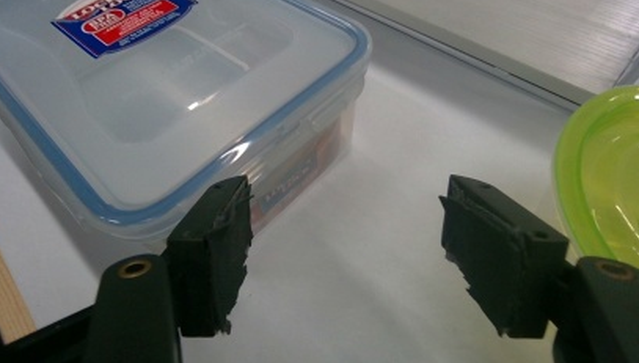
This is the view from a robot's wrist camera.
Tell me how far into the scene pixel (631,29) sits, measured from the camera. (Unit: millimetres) The depth is 219 mm.
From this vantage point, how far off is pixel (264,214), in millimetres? 167 mm.
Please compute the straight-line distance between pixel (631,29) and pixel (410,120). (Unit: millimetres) Somewhere around 160 mm.
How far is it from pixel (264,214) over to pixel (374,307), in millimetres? About 66 mm apart.
